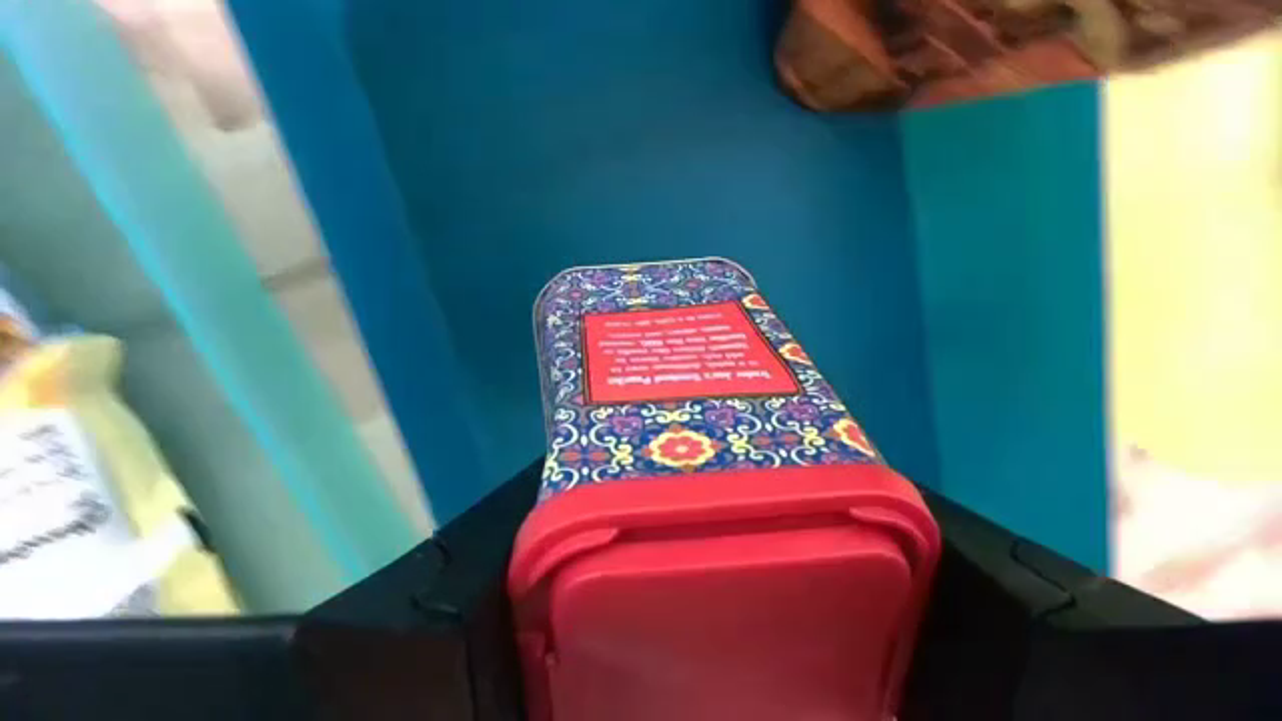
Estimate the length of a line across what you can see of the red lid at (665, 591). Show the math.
True size ≈ 4.3 cm
Edges: (511, 591), (924, 591)
Apparent size = 924 - 511 = 413 px
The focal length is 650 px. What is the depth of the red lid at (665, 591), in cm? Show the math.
Depth = focal length × true size / apparent size = 650 × 4.3 / 413 = 6.8 cm
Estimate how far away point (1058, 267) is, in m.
0.19
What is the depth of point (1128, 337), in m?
0.27
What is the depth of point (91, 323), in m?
0.17
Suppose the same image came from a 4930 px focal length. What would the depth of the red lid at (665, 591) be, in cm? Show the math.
Depth = focal length × true size / apparent size = 4930 × 4.3 / 413 = 51.3 cm
